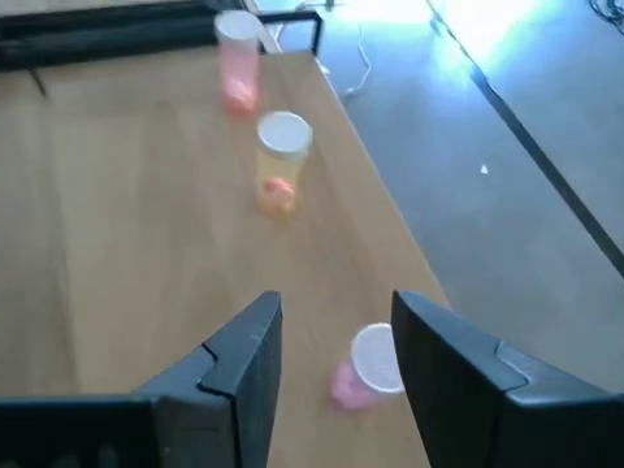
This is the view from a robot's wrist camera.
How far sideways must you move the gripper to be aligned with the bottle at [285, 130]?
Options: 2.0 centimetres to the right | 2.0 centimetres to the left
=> 2.0 centimetres to the left
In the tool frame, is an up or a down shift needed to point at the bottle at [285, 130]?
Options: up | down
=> up
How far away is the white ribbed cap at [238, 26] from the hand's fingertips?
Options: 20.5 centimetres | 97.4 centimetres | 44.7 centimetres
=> 20.5 centimetres
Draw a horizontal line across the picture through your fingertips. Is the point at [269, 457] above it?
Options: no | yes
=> no
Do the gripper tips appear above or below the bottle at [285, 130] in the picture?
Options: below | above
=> below
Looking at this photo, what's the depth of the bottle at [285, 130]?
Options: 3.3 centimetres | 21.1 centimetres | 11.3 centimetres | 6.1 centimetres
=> 21.1 centimetres
